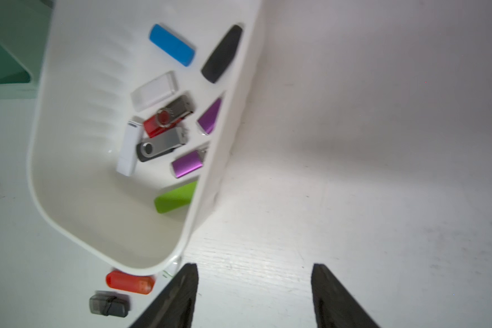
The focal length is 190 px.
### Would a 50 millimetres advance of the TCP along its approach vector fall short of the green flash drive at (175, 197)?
yes

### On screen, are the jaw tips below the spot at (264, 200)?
yes

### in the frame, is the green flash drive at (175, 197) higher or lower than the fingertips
higher

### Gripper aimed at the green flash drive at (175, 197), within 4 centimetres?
no

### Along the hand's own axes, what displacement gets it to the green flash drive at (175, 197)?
left: 78 millimetres, down: 25 millimetres, forward: 98 millimetres

